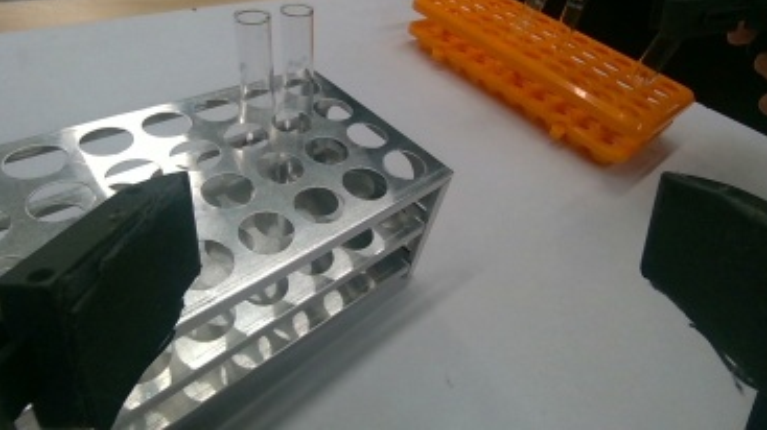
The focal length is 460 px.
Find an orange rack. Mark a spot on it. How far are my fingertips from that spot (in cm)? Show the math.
Where the fingertips would meet: at (412, 187), depth ≈ 11.2 cm
Orange rack: at (582, 90), depth ≈ 35.2 cm
Forward = object depth − fingertip depth = 35.2 − 11.2 = 24.0 cm
Right of the fingertips ≈ 15.4 cm
Down from the fingertips ≈ -7.1 cm
Total distance = √(forward² + right² + down²) = √(24.0² + 15.4² + (-7.1)²) = 29.4 cm
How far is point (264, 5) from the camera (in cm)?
46.9
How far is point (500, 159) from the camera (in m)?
0.344
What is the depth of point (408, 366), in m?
0.207
